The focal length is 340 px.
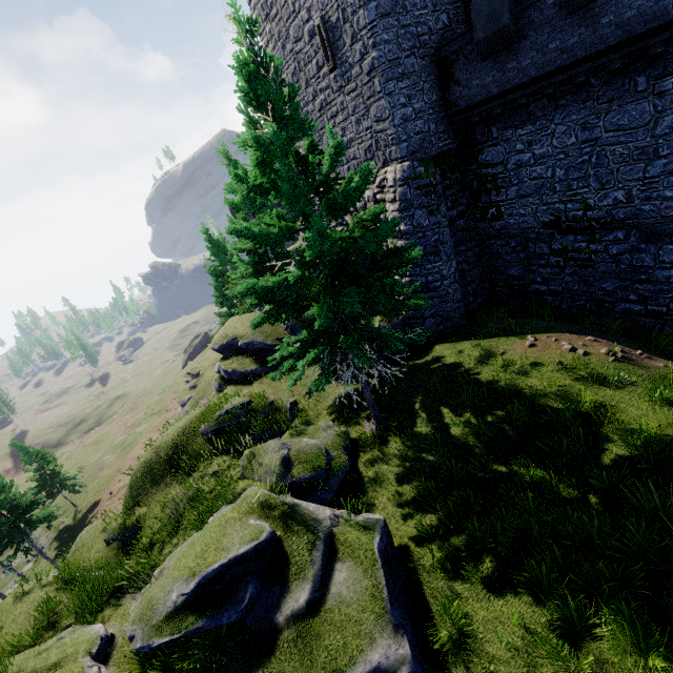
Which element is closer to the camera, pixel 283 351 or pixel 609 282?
pixel 283 351

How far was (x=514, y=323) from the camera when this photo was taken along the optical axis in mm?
14414

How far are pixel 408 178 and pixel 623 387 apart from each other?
11.2m

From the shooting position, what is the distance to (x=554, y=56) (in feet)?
38.3

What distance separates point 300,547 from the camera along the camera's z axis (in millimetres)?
7805

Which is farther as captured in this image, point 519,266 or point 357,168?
point 357,168

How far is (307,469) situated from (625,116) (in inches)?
632

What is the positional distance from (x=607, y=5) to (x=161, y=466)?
23.1 m

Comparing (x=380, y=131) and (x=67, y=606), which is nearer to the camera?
(x=67, y=606)

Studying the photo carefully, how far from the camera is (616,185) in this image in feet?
41.2

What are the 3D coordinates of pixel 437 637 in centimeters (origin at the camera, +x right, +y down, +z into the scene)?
(202, 598, 668)

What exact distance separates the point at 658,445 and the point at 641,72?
1152 centimetres

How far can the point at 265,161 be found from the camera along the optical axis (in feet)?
26.4

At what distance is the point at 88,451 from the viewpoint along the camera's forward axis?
2375 inches

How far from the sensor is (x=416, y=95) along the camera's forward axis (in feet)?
48.2

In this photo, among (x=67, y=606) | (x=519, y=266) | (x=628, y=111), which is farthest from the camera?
(x=519, y=266)

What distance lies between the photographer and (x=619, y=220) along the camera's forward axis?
512 inches

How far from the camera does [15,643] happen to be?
916cm

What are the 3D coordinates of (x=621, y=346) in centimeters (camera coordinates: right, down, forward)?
(972, 34, 1146)

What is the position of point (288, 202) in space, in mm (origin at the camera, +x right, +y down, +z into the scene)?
(-1172, -3284, 8242)

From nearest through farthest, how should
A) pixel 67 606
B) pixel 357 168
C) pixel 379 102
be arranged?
1. pixel 67 606
2. pixel 379 102
3. pixel 357 168

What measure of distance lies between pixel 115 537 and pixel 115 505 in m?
25.5

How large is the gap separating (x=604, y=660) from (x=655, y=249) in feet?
42.7
